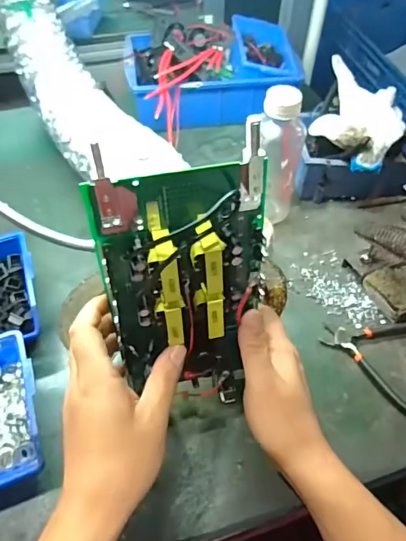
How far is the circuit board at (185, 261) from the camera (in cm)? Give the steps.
Edges: (226, 162), (226, 402)
Real size ≈ 18.4 cm
Apparent size = 402 - 162 = 240 px
Focal length ≈ 440 px
Distance from the camera = focal length × real size / apparent size = 440 × 18.4 / 240 = 33.7 cm
